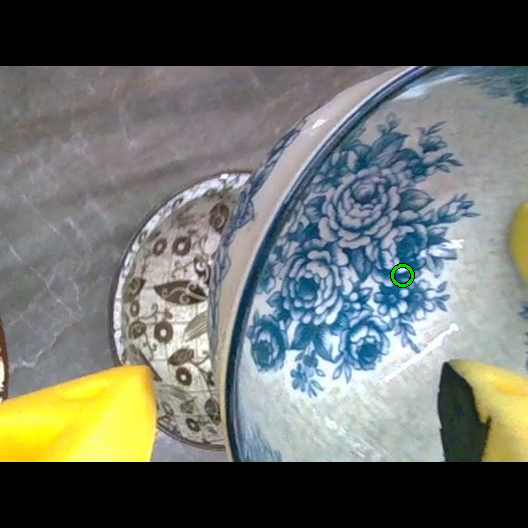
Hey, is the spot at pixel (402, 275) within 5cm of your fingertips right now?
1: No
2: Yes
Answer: 1
